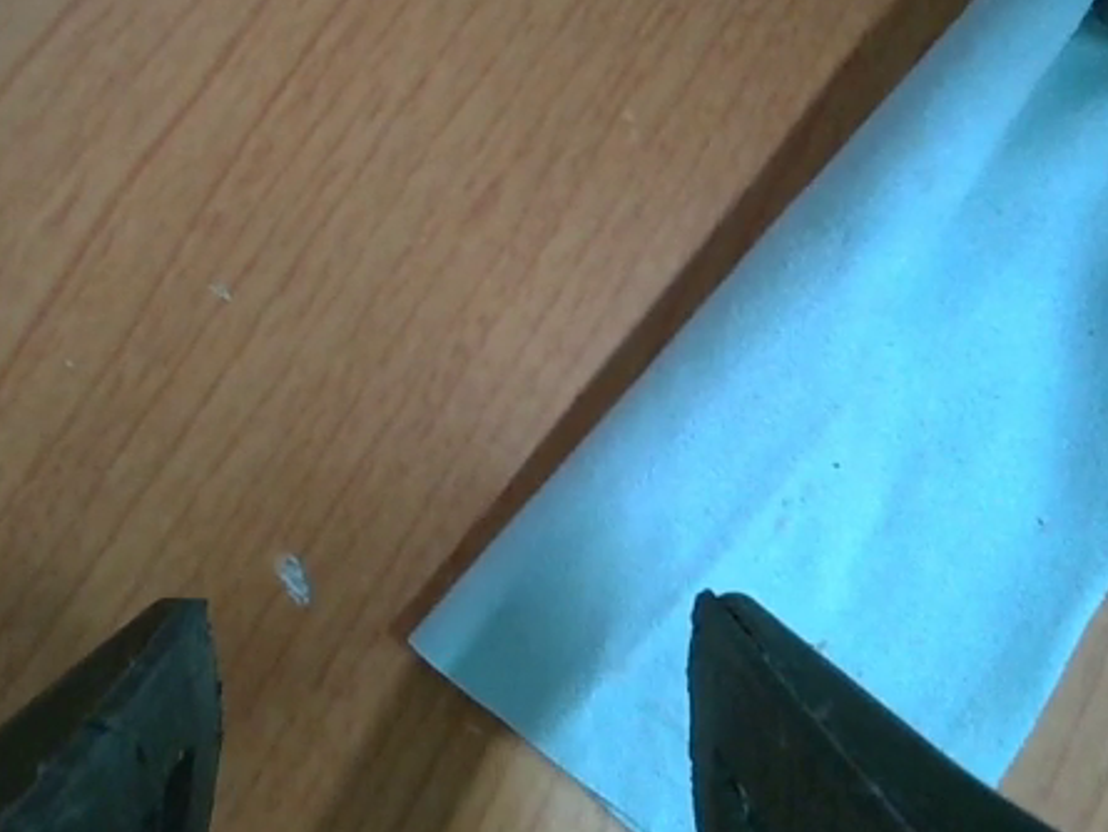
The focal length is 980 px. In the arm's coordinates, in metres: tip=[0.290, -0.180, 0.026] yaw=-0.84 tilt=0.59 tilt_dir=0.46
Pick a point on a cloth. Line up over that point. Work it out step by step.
Cloth: at (895, 449)
Where the gripper would land: (425, 626)
Gap right in the picture: about 0.062 m
Gap up in the picture: about 0.020 m
Picture right, in the arm's axes = (cos(yaw), sin(yaw)) = (cos(-0.84), sin(-0.84)) = (0.667, -0.745)
Picture up, in the arm's axes = (-sin(yaw), cos(yaw)) = (0.745, 0.667)
Move = gap right * picture right + gap up * picture up = 0.062 * (0.667, -0.745) + 0.020 * (0.745, 0.667) = (0.056, -0.033) m
Target = tip + move = (0.290, -0.180) + (0.056, -0.033) = (0.346, -0.213) m
Length of the move = sqrt(0.056^2 + (-0.033)^2) = 0.065 m
Lined up to begin with (within 0.02 m)? 0.065 >= 0.02, so no
